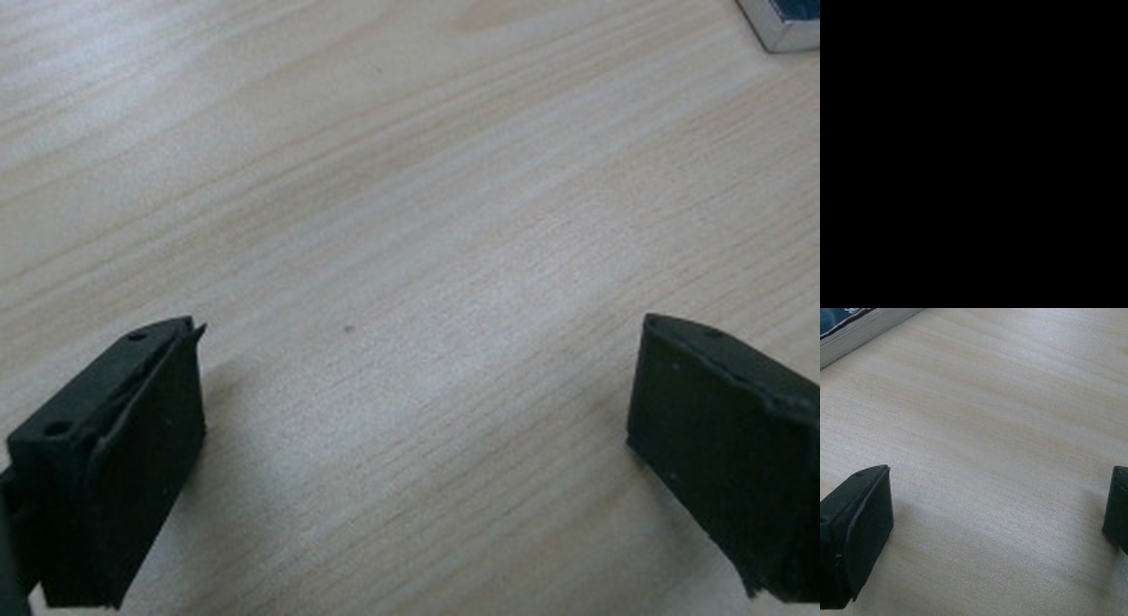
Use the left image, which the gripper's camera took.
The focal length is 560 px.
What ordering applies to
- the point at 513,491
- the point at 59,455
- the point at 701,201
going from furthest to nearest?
the point at 701,201
the point at 513,491
the point at 59,455

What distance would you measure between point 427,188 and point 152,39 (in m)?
0.084

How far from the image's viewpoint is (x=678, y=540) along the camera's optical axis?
3.89 inches

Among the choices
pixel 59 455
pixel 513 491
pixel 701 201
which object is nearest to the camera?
pixel 59 455

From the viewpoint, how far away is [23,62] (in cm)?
13.5

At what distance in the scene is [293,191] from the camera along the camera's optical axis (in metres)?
0.124

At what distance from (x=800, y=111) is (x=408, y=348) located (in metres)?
0.115

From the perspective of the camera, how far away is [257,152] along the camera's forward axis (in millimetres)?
127

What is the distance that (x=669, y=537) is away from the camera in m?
0.099

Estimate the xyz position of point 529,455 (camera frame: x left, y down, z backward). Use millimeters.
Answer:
(-22, 27, -103)

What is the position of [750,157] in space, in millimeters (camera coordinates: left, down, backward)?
(-79, -35, -135)

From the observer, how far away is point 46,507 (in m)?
0.058

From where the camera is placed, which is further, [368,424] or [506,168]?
[506,168]

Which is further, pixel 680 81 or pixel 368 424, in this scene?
pixel 680 81

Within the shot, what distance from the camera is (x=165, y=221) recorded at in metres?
0.118

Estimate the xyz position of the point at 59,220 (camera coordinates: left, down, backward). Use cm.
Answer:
(7.7, -1.9, -11.7)

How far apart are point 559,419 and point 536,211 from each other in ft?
0.152

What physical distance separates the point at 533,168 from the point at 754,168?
0.051 metres

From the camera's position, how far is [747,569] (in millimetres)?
67

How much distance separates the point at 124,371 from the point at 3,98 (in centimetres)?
10.4

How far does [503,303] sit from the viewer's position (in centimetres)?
11.5

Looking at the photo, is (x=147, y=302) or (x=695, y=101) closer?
(x=147, y=302)

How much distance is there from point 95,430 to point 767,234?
0.442ft
